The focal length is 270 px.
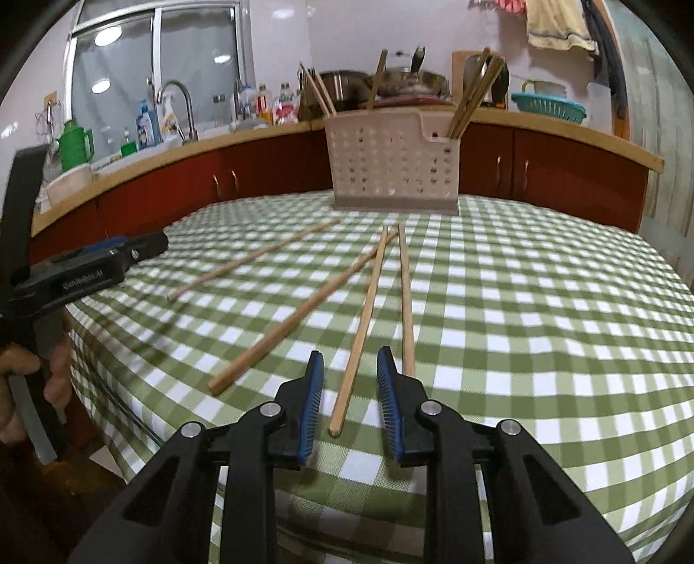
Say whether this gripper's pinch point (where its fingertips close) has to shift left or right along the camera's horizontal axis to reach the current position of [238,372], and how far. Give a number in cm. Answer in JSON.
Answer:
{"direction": "left", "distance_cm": 6.5}

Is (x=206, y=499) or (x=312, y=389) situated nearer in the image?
(x=206, y=499)

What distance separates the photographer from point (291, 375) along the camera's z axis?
14.2 cm

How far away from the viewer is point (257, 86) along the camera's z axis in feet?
3.666

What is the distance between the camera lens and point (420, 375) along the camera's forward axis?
0.440ft

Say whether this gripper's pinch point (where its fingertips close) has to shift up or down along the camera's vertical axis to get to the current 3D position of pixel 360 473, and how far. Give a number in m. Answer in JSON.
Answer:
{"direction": "down", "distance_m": 0.038}

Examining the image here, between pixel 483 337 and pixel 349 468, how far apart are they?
0.110m

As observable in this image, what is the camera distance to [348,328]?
170 millimetres

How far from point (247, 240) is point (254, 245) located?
0.091 ft

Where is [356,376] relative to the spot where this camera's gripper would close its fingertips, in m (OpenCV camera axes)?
(0.003, 0.008, 0.009)

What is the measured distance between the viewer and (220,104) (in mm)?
1078

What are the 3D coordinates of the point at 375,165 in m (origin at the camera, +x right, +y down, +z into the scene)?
(0.036, -0.171, 0.329)

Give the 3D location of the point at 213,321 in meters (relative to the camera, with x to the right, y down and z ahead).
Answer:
(-0.107, 0.023, 0.190)

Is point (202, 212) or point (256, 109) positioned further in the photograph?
point (256, 109)

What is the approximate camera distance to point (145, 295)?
24.0cm

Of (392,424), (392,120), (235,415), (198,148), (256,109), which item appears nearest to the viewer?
(392,424)

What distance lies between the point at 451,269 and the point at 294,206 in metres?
0.320

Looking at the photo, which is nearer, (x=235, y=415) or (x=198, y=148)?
(x=235, y=415)

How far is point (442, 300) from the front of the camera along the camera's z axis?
18.7cm

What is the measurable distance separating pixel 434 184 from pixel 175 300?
337mm

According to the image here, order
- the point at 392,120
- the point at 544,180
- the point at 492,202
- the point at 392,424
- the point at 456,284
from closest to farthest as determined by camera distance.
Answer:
1. the point at 392,424
2. the point at 456,284
3. the point at 392,120
4. the point at 492,202
5. the point at 544,180

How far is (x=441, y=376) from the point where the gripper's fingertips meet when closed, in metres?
0.049

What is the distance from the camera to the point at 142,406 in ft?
0.393

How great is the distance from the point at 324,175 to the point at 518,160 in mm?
710

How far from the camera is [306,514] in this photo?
0.077 m

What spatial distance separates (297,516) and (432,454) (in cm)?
6.4

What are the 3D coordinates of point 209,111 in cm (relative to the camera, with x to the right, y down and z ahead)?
(-79.6, -103.1, 110.0)
